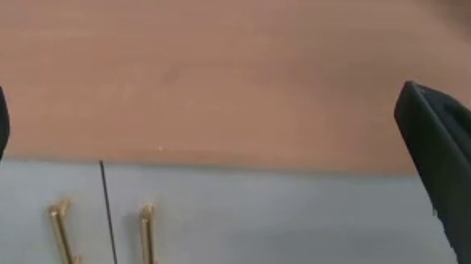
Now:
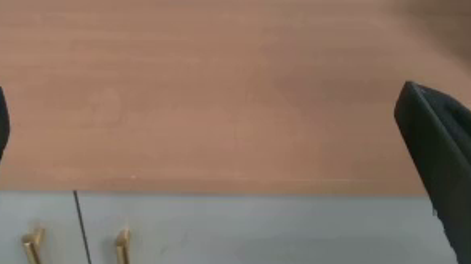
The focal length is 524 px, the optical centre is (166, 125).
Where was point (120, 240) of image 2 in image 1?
[145, 213]
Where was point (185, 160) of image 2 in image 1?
[210, 135]
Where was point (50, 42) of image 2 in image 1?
[79, 20]
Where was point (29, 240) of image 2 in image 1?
[55, 210]
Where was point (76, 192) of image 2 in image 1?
[102, 163]
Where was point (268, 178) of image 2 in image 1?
[292, 155]
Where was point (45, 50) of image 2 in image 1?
[74, 28]
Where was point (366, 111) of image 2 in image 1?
[391, 94]
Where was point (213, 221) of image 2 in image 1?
[236, 198]
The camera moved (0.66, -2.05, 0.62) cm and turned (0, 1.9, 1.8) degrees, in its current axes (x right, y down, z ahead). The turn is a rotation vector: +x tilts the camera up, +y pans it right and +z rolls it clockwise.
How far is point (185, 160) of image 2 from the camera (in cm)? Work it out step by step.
Match in image 1: (210, 135)
Lens distortion: small
With the camera's turn undone = (210, 135) rotated by (0, -1.9, -1.8) degrees = (193, 134)
Shift in y = 134 − 160 = -26 px
Pixels from centre = 134 − 125 = 9 px
Depth = (focal length × move down − pixels from centre × move ahead) / shift = (524 × (-2.05) − 9 × 0.62) / (-26) = (-1074.2 − 5.58) / (-26) = -1079.78 / (-26) = 41.5 cm
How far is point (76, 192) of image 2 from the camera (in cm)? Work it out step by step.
Match in image 1: (102, 163)
Lens distortion: small
With the camera's turn undone = (102, 163) rotated by (0, -1.9, -1.8) degrees = (86, 165)
Shift in y = 165 − 192 = -27 px
Pixels from centre = 165 − 125 = 40 px
Depth = (focal length × move down − pixels from centre × move ahead) / shift = (524 × (-2.05) − 40 × 0.62) / (-27) = (-1074.2 − 24.8) / (-27) = -1099 / (-27) = 40.7 cm
